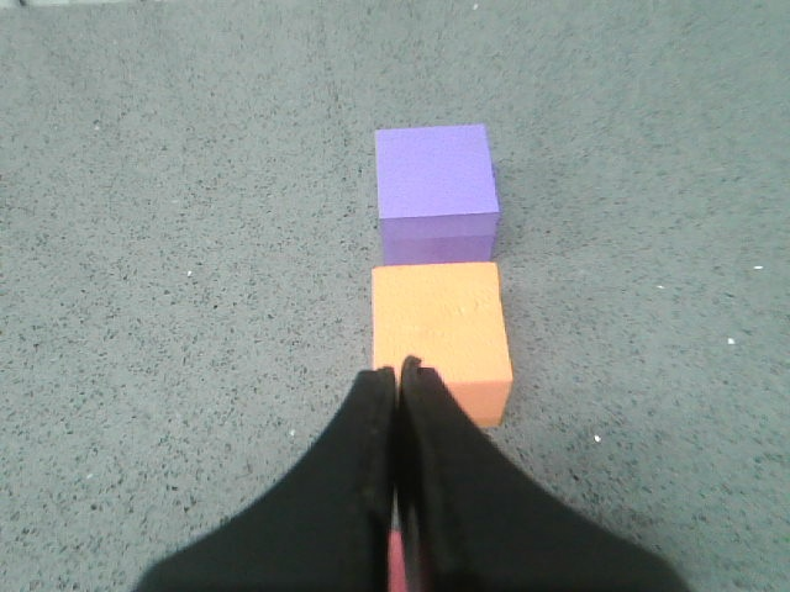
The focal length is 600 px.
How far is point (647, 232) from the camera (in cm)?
36.6
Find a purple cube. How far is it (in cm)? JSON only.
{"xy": [437, 191], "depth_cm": 31.2}
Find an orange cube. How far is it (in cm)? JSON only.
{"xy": [437, 313], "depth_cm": 27.5}
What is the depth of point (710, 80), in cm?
43.2
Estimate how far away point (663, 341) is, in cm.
32.8
